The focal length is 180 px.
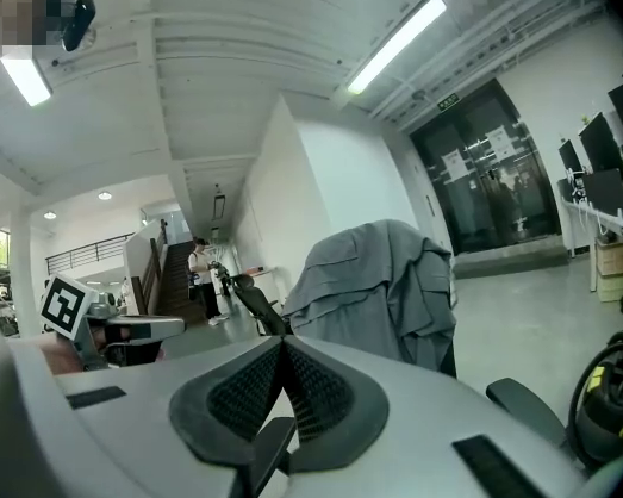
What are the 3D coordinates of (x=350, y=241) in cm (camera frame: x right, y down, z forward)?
(12.9, -2.5, 59.3)

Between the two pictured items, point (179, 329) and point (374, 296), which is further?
point (374, 296)

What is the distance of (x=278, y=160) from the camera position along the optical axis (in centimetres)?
203.0

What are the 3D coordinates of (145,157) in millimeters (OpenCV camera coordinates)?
(-2092, -1207, 1583)

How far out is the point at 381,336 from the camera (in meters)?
0.499

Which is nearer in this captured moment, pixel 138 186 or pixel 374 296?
pixel 374 296

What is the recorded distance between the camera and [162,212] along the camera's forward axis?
7.120 m

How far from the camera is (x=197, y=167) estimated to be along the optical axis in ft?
7.723

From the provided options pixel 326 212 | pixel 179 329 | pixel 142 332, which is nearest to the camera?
pixel 142 332

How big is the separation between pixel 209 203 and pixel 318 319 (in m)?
4.192

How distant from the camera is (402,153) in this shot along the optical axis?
9.085 feet

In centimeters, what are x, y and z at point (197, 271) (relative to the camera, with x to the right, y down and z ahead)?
(-213.9, 42.5, 295.3)

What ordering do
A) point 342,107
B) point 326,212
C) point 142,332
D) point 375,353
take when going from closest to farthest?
point 142,332 < point 375,353 < point 326,212 < point 342,107

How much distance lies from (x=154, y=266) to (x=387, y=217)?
6206 millimetres

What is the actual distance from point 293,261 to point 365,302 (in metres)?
1.808

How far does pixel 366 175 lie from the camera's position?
1.943 m

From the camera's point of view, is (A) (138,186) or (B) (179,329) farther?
(A) (138,186)

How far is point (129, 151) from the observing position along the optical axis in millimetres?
1363

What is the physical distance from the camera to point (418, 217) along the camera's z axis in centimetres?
274.3

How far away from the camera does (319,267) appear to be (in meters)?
0.571

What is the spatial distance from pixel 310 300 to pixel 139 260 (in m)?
5.011

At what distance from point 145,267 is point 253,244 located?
10.264 ft

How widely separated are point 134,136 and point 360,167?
2.627 m
